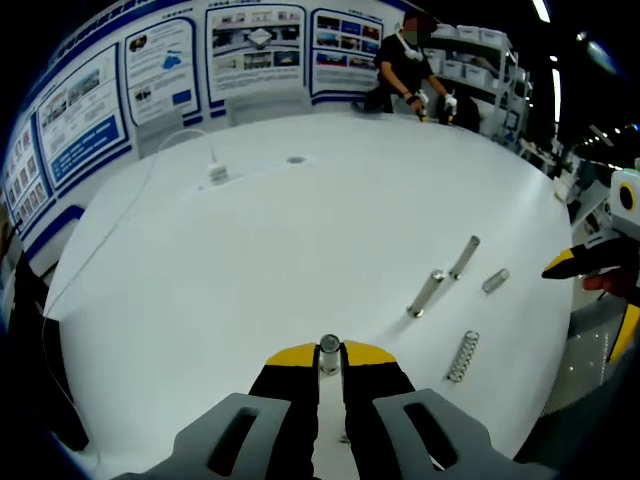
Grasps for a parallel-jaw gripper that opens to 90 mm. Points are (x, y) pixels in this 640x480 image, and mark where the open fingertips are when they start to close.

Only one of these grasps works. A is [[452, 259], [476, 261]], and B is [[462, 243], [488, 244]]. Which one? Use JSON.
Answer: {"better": "A", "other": "misses"}

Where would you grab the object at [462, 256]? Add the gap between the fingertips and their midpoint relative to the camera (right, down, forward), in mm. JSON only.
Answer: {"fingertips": [[451, 256], [476, 260]], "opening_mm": 36, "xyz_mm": [155, 15, 198]}

